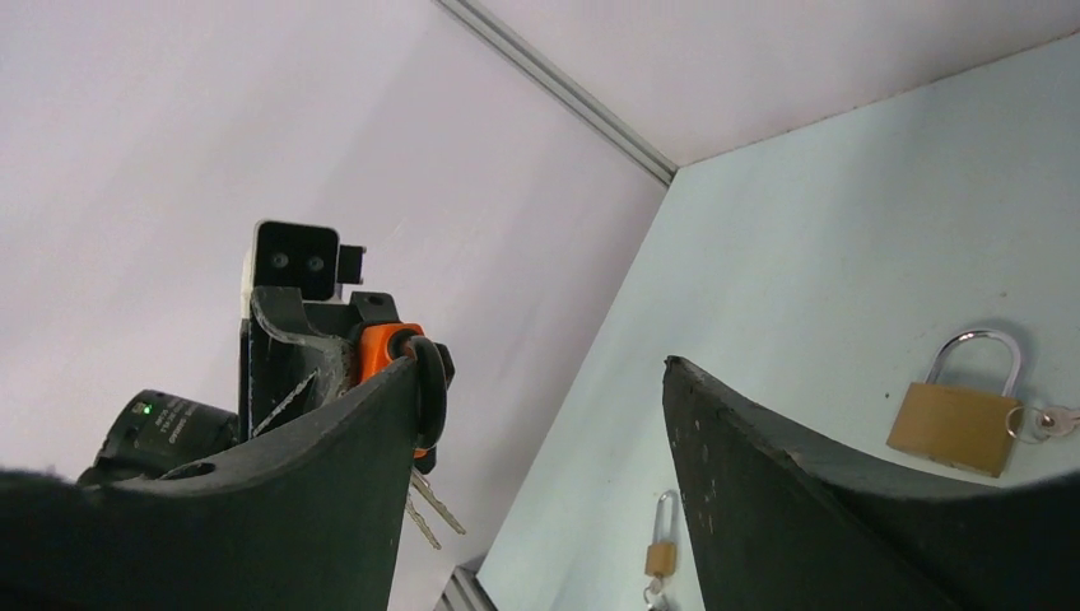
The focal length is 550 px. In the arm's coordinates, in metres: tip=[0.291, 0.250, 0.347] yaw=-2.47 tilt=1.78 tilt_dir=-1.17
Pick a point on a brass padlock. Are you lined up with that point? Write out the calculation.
Brass padlock: pixel (950, 427)
Spot straight below the gripper: below the picture
Offset right in the picture ≈ 0.041 m
Offset up in the picture ≈ 0.143 m
Picture right, in the arm's axes = (cos(yaw), sin(yaw)) = (cos(-2.47), sin(-2.47)) = (-0.783, -0.622)
Picture up, in the arm's axes = (-sin(yaw), cos(yaw)) = (0.622, -0.783)
Move = offset right · picture right + offset up · picture up = 0.041 · (-0.783, -0.622) + 0.143 · (0.622, -0.783) = (0.057, -0.137) m
Target = tip + move = (0.291, 0.250) + (0.057, -0.137) = (0.348, 0.113) m
Distance to move = √(0.057² + (-0.137)²) = 0.148 m
Lined up (within 0.02 m)? 0.148 ≥ 0.02, so no
